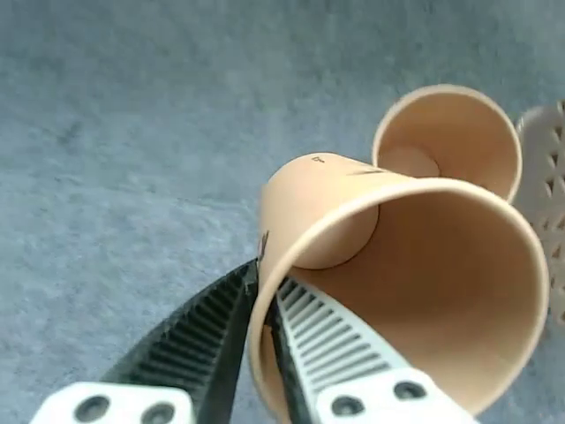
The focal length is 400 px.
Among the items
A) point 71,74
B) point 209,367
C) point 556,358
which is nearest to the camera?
point 209,367

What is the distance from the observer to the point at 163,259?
11.65 inches

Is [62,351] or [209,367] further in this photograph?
[62,351]

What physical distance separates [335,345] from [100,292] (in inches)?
10.08

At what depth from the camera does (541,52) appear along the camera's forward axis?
0.281m

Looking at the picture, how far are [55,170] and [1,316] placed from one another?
4.67 inches

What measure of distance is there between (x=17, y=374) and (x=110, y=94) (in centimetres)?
22.3

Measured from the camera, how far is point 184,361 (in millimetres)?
89

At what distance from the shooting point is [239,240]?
293mm

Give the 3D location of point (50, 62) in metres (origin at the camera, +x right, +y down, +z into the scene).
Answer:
(-0.176, -0.114, 0.303)

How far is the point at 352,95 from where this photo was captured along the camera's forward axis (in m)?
0.290

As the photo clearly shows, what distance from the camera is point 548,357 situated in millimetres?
276

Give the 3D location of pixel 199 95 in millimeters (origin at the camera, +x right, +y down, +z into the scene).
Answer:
(-62, -86, 296)

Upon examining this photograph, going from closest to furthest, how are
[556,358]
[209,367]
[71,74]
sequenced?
[209,367]
[556,358]
[71,74]

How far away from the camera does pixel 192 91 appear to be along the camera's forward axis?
0.297m

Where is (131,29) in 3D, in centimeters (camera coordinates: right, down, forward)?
(-11.3, -13.7, 29.9)

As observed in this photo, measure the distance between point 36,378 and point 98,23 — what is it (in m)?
0.270

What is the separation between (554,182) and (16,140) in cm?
37.1

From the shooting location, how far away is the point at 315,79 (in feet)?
0.956

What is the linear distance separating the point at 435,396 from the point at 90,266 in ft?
0.930

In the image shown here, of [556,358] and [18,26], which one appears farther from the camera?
[18,26]

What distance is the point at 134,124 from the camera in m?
0.299

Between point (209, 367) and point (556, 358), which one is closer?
point (209, 367)
